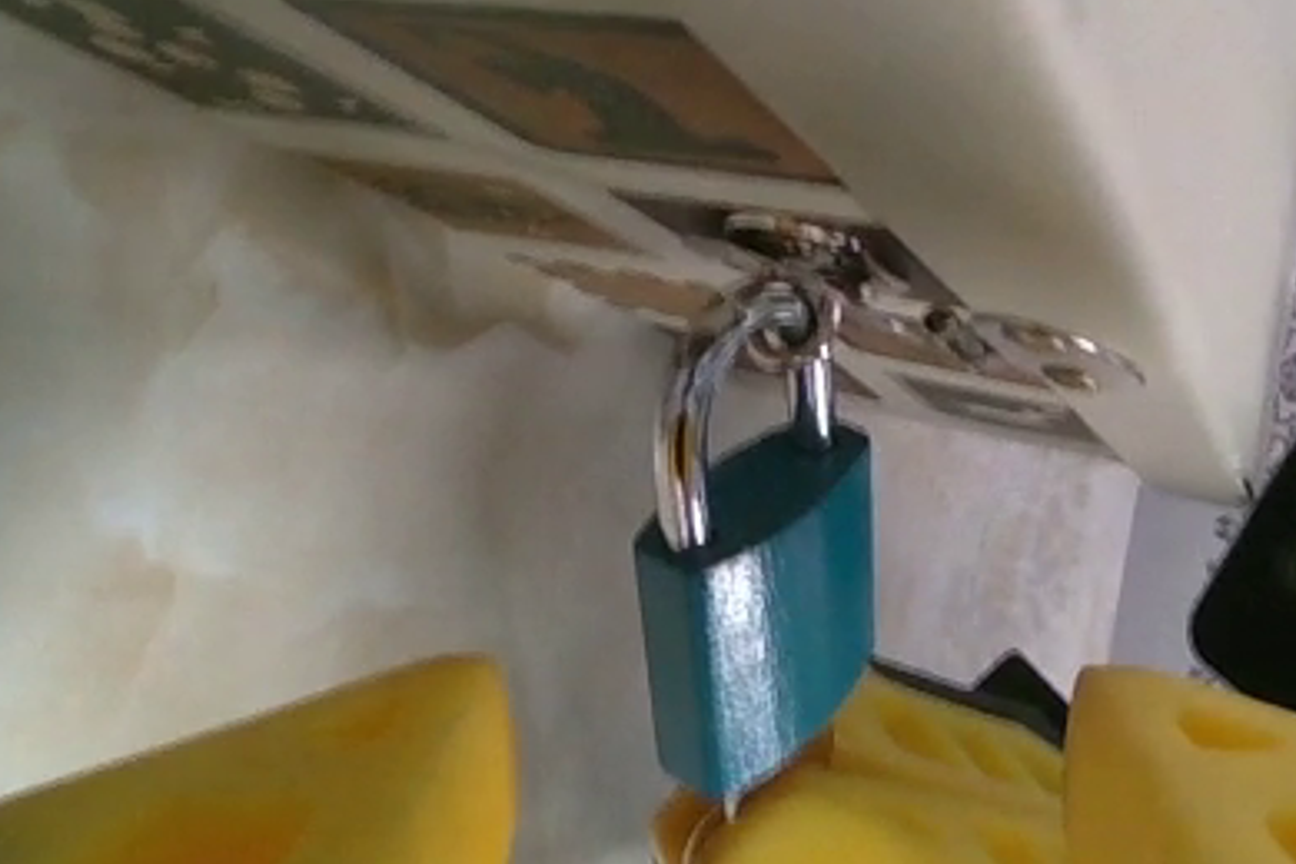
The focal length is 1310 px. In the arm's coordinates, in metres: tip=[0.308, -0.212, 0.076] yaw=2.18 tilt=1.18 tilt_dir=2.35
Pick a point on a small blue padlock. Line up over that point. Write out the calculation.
Small blue padlock: pixel (759, 606)
Going straight down, the gripper lands at: (160, 549)
Error right in the image ≈ 0.014 m
Error up in the image ≈ 0.000 m
Image right, in the arm's axes = (cos(yaw), sin(yaw)) = (cos(2.18), sin(2.18)) = (-0.572, 0.820)
Image up, in the arm's axes = (-sin(yaw), cos(yaw)) = (-0.820, -0.572)
Move = error right * image right + error up * image up = 0.014 * (-0.572, 0.820) + 0.000 * (-0.820, -0.572) = (-0.008, 0.011) m
New position = tip + move = (0.308, -0.212) + (-0.008, 0.011) = (0.300, -0.201) m
Distance to move = sqrt((-0.008)^2 + 0.011^2) = 0.014 m
Already lined up (within 0.02 m)? 0.014 < 0.02, so yes
